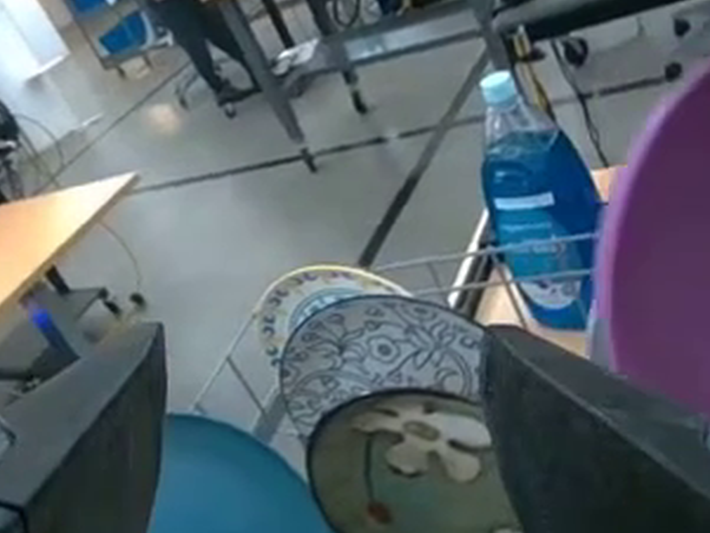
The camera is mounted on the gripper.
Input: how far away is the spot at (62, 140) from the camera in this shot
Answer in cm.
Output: 504.5 centimeters, roughly.
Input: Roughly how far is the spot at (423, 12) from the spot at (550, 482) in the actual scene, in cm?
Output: 365.4 centimeters or so.
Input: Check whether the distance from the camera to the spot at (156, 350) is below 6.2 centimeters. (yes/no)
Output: no
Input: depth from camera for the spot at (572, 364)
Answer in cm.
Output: It's roughly 9.5 centimeters from the lens.
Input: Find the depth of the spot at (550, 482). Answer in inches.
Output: It's roughly 3.6 inches from the lens.
